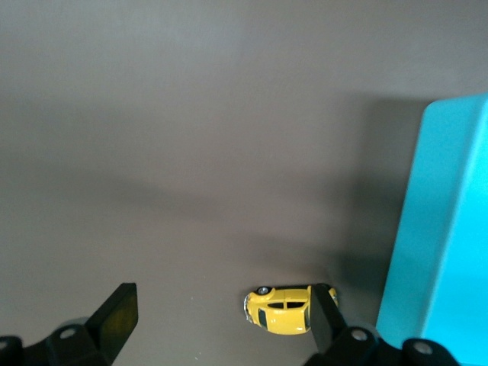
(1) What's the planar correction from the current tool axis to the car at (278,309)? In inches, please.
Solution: 1.9 inches to the right; 3.8 inches down
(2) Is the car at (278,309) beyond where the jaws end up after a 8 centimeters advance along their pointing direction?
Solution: yes
